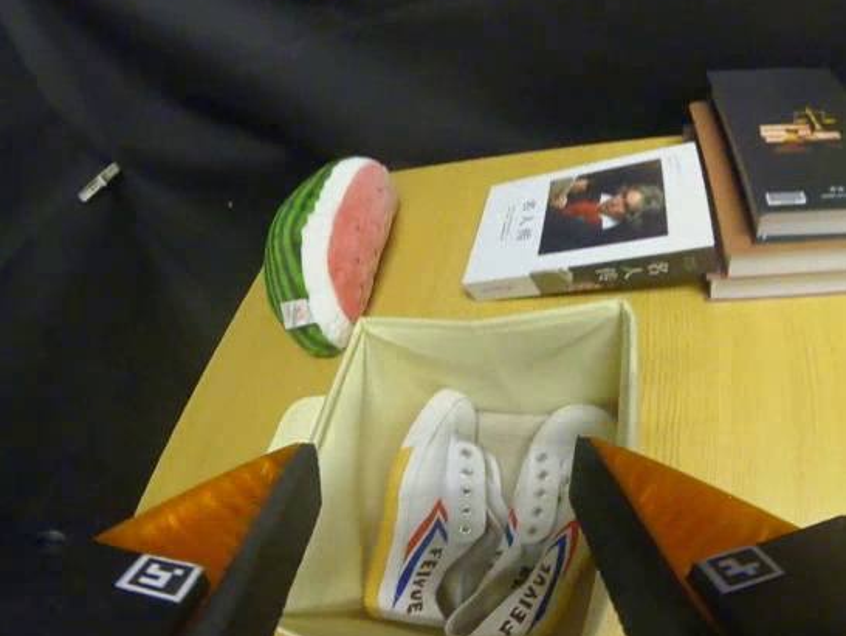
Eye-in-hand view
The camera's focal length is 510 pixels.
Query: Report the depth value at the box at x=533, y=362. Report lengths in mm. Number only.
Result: 354
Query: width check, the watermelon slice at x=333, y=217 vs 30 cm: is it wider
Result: no
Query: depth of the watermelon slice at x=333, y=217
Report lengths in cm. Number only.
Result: 60.7
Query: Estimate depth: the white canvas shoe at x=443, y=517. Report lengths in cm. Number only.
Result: 30.1
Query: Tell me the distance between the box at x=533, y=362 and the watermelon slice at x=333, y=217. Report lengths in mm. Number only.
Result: 352
